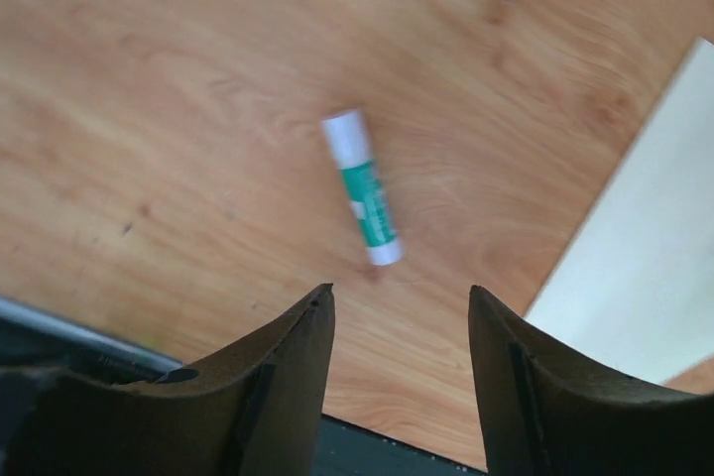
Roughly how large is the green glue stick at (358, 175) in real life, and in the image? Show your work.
Actual size ≈ 8.7 cm
Opposite edges: (340, 113), (386, 265)
Apparent size = √((386 - 340)² + (265 - 113)²) = 159 px
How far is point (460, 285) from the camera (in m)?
0.280
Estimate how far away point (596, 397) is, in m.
0.060
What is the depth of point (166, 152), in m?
0.224
